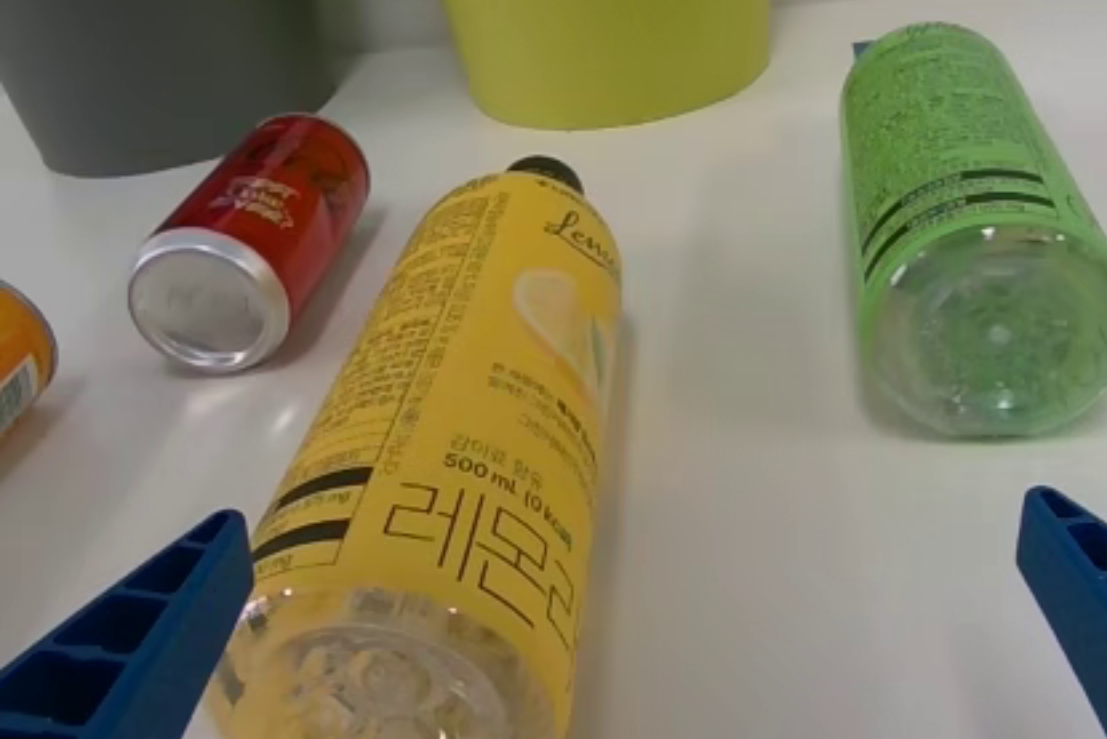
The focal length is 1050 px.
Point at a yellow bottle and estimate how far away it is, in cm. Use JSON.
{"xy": [446, 468], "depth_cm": 18.6}
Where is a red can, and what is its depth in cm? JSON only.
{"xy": [246, 241], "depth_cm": 32.8}
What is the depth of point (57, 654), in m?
0.113
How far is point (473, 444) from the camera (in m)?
0.194
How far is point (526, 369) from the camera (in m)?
0.220
